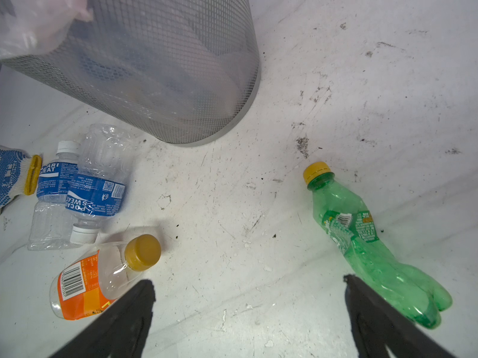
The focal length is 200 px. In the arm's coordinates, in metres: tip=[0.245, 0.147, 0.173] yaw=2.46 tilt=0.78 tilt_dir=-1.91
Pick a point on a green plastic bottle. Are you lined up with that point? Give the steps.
Green plastic bottle: at (404, 285)
Spot straight below the gripper: (287, 252)
Error right in the image ≈ 0.093 m
Error up in the image ≈ -0.013 m
Image right, in the arm's axes = (cos(yaw), sin(yaw)) = (cos(2.46), sin(2.46)) = (-0.777, 0.630)
Image up, in the arm's axes = (-sin(yaw), cos(yaw)) = (-0.630, -0.777)
Move = error right * image right + error up * image up = 0.093 * (-0.777, 0.630) + (-0.013) * (-0.630, -0.777) = (-0.064, 0.069) m
Target = tip + move = (0.245, 0.147) + (-0.064, 0.069) = (0.181, 0.216) m
Length of the move = sqrt((-0.064)^2 + 0.069^2) = 0.094 m
Lined up (within 0.02 m)? 0.094 >= 0.02, so no
